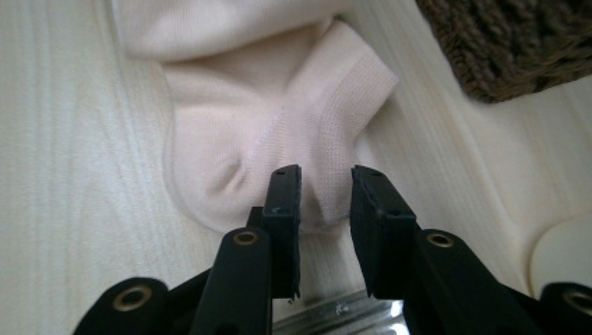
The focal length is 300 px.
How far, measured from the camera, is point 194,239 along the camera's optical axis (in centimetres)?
11.4

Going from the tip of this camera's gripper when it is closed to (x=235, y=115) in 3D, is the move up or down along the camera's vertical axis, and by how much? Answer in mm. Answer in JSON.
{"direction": "up", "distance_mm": 25}

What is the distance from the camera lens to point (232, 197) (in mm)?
96

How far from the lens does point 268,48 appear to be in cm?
10.6

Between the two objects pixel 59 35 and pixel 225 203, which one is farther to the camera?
pixel 59 35

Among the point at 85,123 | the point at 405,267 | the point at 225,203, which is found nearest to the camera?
the point at 405,267

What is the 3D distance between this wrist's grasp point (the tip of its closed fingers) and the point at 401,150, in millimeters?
45

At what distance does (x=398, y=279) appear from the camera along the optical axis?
2.81 inches

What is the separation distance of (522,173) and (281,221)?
12.6 cm

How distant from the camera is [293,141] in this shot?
0.332 ft

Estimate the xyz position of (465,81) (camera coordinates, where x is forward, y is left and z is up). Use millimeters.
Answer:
(139, -78, 39)

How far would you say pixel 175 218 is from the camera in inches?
4.53

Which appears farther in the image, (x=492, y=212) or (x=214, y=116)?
(x=492, y=212)

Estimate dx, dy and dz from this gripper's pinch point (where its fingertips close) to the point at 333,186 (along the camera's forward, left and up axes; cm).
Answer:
(-1.8, -0.3, 0.1)

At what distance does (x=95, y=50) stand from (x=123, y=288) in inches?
4.68

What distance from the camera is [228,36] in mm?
93

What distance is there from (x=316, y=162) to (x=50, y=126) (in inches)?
4.23

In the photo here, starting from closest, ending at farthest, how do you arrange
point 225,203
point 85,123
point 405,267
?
point 405,267
point 225,203
point 85,123

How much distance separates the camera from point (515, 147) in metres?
0.139

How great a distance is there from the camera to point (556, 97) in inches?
5.87

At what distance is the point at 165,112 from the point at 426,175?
11.4 cm

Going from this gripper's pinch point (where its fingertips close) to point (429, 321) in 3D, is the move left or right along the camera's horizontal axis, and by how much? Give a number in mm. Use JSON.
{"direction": "right", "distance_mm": 17}

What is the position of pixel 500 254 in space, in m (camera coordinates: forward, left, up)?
(0.124, -0.085, -0.036)

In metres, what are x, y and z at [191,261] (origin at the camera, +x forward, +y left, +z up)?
(0.111, 0.038, -0.035)

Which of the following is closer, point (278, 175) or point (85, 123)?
point (278, 175)

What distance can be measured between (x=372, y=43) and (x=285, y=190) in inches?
4.06
